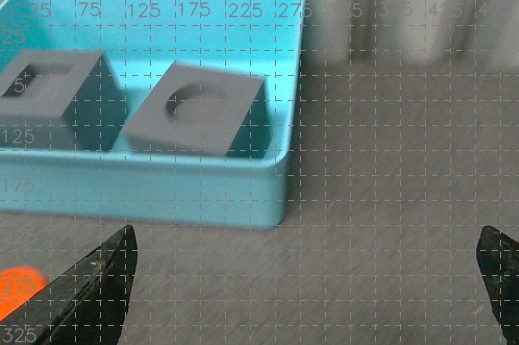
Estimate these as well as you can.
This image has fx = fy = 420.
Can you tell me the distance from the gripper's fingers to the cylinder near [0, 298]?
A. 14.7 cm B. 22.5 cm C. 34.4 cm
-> B.
